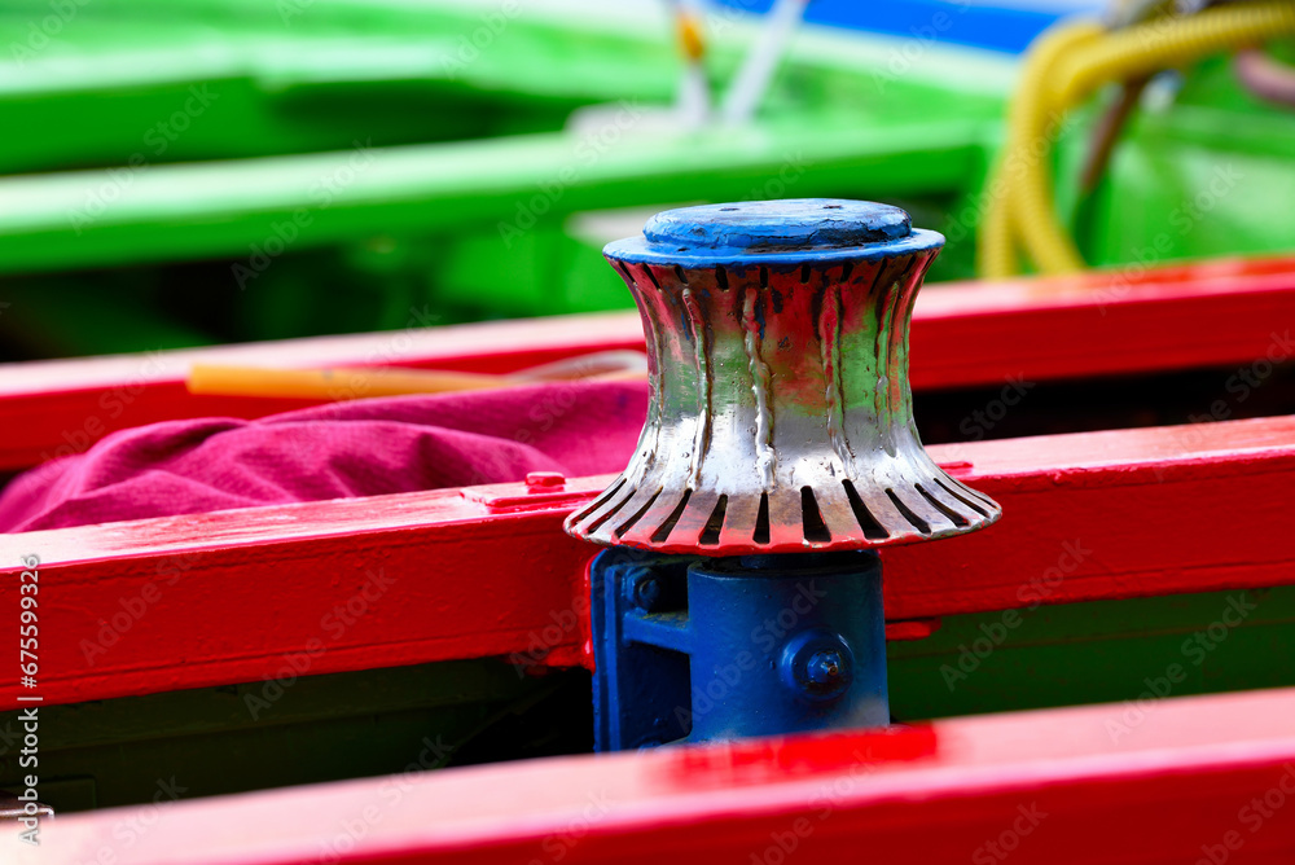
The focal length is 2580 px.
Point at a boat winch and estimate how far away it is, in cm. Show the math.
Location: (764, 471)
Endpoints: (718, 736), (811, 200)
Size in the image = √((811 − 718)² + (736 − 200)²) = 544 px
True size ≈ 32.1 cm
Distance from the camera = focal length × true size ÷ size in the image = 2580 × 32.1 ÷ 544 = 152.2 cm
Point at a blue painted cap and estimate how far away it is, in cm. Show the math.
Location: (775, 232)
Endpoints: (604, 250), (943, 237)
Size in the image = √((943 − 604)² + (250 − 237)²) = 339 px
True size ≈ 19.7 cm
Distance from the camera = focal length × true size ÷ size in the image = 2580 × 19.7 ÷ 339 = 149.9 cm
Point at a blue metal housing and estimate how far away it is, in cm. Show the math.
Location: (736, 645)
Endpoints: (596, 653), (883, 637)
Size in the image = √((883 − 596)² + (653 − 637)²) = 287 px
True size ≈ 17.2 cm
Distance from the camera = focal length × true size ÷ size in the image = 2580 × 17.2 ÷ 287 = 154.6 cm
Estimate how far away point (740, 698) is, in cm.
153.7
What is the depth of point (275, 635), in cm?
162.5
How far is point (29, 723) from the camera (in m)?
1.661
